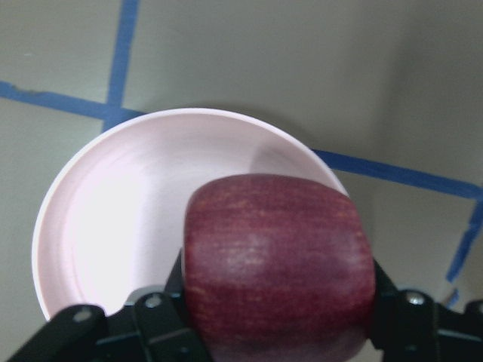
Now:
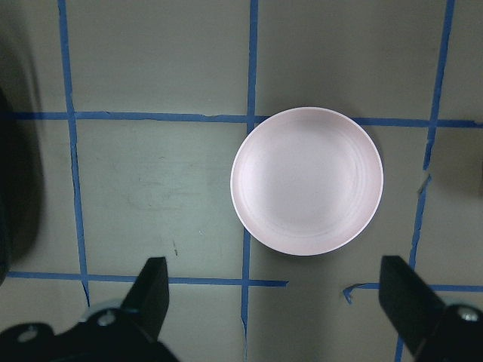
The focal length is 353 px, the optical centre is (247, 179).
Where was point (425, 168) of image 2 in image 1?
[450, 278]
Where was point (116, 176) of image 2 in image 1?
out of view
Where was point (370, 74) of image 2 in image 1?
[381, 66]
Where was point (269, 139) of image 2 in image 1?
[142, 163]
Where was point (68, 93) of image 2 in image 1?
out of view
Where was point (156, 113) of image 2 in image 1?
out of view
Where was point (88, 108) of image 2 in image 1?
out of view
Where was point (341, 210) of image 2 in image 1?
hidden
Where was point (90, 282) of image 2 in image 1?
out of view
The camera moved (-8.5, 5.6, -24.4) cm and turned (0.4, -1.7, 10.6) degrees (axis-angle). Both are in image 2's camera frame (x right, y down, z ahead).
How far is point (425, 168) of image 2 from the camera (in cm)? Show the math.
In image 1: (450, 278)
Lens distortion: small
Without the rotation = (450, 278) rotated by (-0.4, 1.7, -10.6) degrees = (480, 242)
Parallax in y = 242 - 168 = 74 px
Pixels from centre = 242 - 179 = 63 px
Depth = (focal length * move down - pixels from centre * move ahead) / parallax = (353 * 5.6 - 63 * (-24.4)) / 74 = (1976.8 - (-1537.2)) / 74 = 3514 / 74 = 47.5 cm
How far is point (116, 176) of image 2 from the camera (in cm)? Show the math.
In image 1: out of view, so can't triangulate
Estimated depth ≈ 48.2 cm
